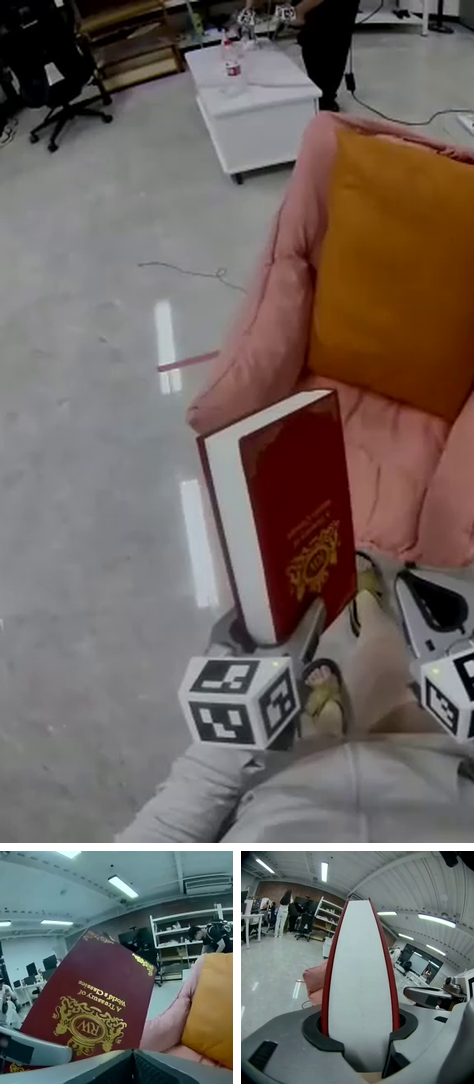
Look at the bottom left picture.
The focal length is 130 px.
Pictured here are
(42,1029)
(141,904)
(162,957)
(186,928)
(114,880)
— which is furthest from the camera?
(141,904)

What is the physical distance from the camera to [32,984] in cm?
319.7

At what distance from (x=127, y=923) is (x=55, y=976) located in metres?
4.465

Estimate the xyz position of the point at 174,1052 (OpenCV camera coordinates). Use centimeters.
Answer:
(27.2, 40.4, 47.3)

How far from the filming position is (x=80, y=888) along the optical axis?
3.049m

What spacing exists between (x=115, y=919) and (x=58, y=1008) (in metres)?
4.830

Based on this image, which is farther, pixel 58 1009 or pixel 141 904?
pixel 141 904

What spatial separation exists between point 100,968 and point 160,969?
308.4cm

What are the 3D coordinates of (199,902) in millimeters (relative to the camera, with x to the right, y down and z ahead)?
(2380, -2078, 3207)

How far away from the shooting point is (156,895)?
148.18 inches

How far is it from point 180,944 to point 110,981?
11.980 ft

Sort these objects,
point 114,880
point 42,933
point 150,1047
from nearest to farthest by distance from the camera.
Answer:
1. point 150,1047
2. point 114,880
3. point 42,933

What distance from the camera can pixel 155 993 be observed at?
2562 millimetres

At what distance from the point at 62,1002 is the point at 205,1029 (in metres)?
0.553

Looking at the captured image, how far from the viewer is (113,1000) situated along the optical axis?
185 millimetres

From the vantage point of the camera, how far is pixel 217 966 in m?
0.490

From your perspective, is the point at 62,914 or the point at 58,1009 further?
the point at 62,914

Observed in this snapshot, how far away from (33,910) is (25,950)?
196.1 cm

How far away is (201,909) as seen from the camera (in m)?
3.151

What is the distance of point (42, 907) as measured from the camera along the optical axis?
137.25 inches

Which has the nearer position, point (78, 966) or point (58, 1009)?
point (58, 1009)

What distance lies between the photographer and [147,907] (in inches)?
158.60

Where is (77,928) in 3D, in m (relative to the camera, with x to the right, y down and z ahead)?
(-1.721, -1.698, 5.514)
